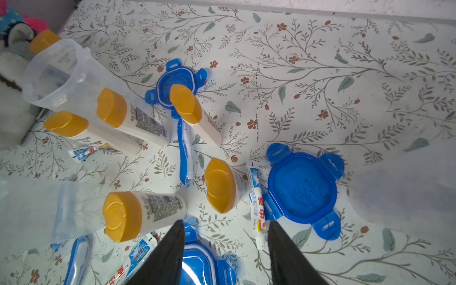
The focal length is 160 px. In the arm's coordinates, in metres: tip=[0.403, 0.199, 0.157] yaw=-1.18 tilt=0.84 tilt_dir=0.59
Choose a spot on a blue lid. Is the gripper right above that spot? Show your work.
Blue lid: at (301, 196)
Where the gripper would land: (248, 215)
Error right in the picture ~ 0.074 m
Error up in the picture ~ 0.024 m
Picture right, in the arm's axes = (cos(yaw), sin(yaw)) = (cos(-1.18), sin(-1.18)) = (0.381, -0.925)
Picture up, in the arm's axes = (-sin(yaw), cos(yaw)) = (0.925, 0.381)
Move = error right * picture right + error up * picture up = 0.074 * (0.381, -0.925) + 0.024 * (0.925, 0.381) = (0.050, -0.059) m
New position = tip + move = (0.403, 0.199) + (0.050, -0.059) = (0.453, 0.140) m
Distance to move = sqrt(0.050**2 + (-0.059)**2) = 0.077 m
Lined up (within 0.02 m)? 0.077 >= 0.02, so no
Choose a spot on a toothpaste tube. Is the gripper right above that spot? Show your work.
Toothpaste tube: at (255, 193)
Where the gripper would land: (248, 215)
Error right in the picture ~ 0.012 m
Error up in the picture ~ 0.026 m
Picture right, in the arm's axes = (cos(yaw), sin(yaw)) = (cos(-1.18), sin(-1.18)) = (0.381, -0.925)
Picture up, in the arm's axes = (-sin(yaw), cos(yaw)) = (0.925, 0.381)
Move = error right * picture right + error up * picture up = 0.012 * (0.381, -0.925) + 0.026 * (0.925, 0.381) = (0.029, -0.001) m
New position = tip + move = (0.403, 0.199) + (0.029, -0.001) = (0.432, 0.198) m
Distance to move = sqrt(0.029**2 + (-0.001)**2) = 0.029 m
Lined up (within 0.02 m)? 0.029 >= 0.02, so no
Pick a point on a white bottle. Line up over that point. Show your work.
White bottle: at (70, 126)
Where the gripper would land: (248, 215)
Error right in the picture ~ -0.192 m
Error up in the picture ~ 0.091 m
Picture right, in the arm's axes = (cos(yaw), sin(yaw)) = (cos(-1.18), sin(-1.18)) = (0.381, -0.925)
Picture up, in the arm's axes = (-sin(yaw), cos(yaw)) = (0.925, 0.381)
Move = error right * picture right + error up * picture up = -0.192 * (0.381, -0.925) + 0.091 * (0.925, 0.381) = (0.011, 0.212) m
New position = tip + move = (0.403, 0.199) + (0.011, 0.212) = (0.414, 0.411) m
Distance to move = sqrt(0.011**2 + 0.212**2) = 0.212 m
Lined up before moving (within 0.02 m)? 0.212 >= 0.02, so no
